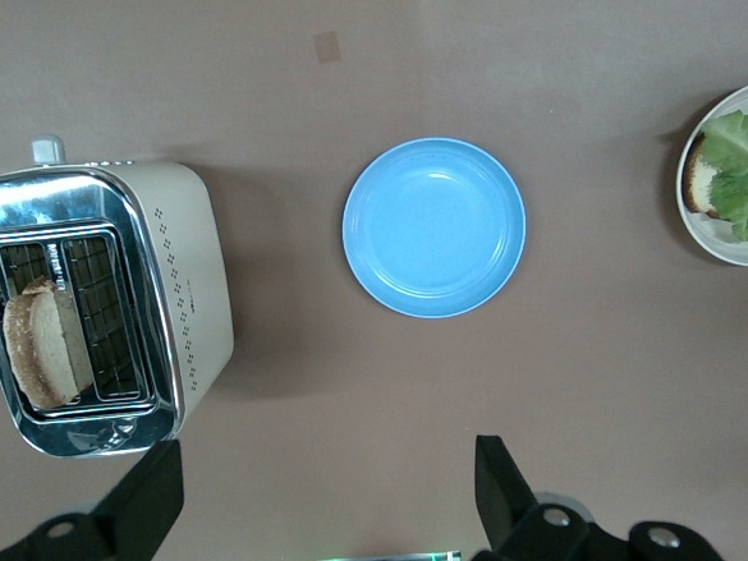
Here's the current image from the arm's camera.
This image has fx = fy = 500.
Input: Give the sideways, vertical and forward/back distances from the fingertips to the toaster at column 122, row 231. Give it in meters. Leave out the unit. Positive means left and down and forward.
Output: (0.179, -0.064, 0.227)
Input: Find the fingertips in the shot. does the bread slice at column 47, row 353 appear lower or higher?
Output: higher
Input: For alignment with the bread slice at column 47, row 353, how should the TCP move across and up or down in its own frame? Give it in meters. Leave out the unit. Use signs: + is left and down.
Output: (0.232, 0.028)
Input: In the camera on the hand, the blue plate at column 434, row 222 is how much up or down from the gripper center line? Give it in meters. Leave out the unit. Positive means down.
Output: -0.069
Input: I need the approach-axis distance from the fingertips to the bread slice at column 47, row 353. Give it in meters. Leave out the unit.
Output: 0.210
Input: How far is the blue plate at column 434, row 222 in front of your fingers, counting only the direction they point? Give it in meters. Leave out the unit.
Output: 0.394
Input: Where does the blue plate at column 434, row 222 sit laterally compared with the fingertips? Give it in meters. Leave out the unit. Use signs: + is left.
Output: -0.088
